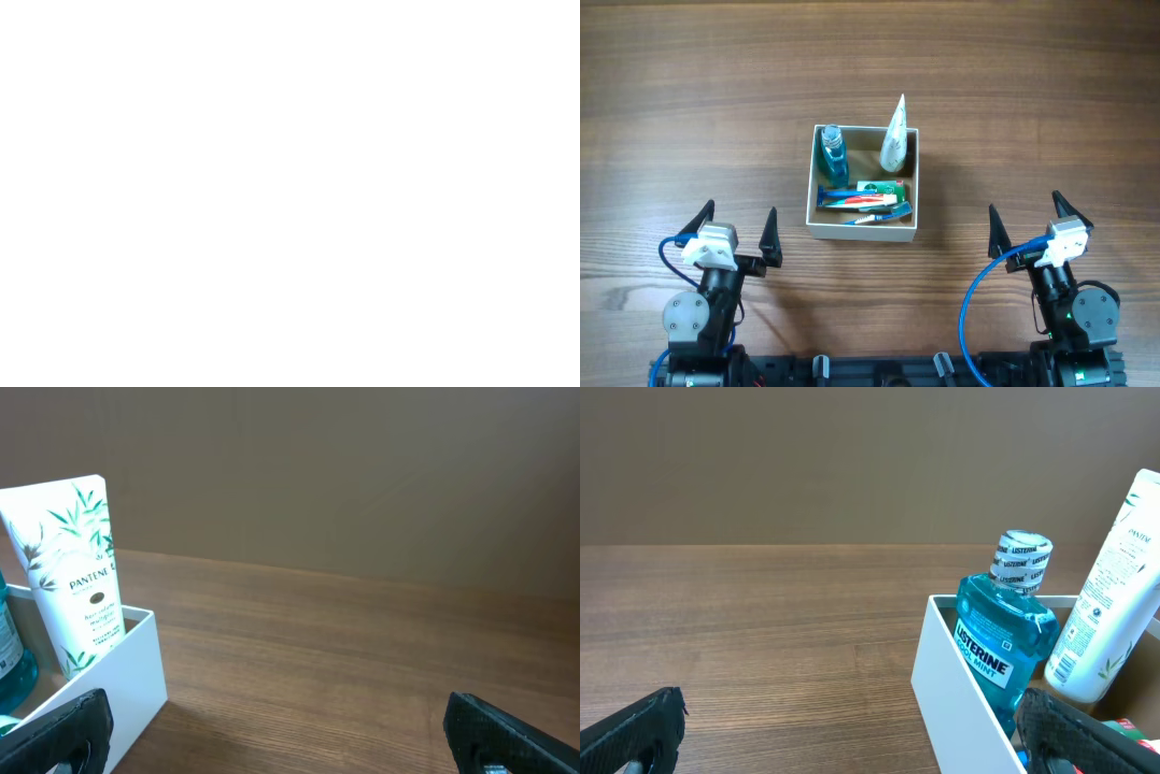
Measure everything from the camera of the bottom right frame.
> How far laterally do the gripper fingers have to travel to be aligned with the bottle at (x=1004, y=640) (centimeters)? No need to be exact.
Taken left-right from the claw, the bottle at (x=1004, y=640) is located 10 cm to the right.
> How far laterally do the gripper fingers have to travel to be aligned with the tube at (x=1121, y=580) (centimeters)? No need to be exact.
Taken left-right from the claw, the tube at (x=1121, y=580) is located 20 cm to the right.
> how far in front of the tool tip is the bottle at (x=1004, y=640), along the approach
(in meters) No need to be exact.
The approach depth from the fingertips to the bottle at (x=1004, y=640) is about 0.12 m.
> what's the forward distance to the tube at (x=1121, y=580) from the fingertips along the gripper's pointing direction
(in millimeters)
Projected onto the approach axis, the distance from the fingertips to the tube at (x=1121, y=580) comes to 159 mm.
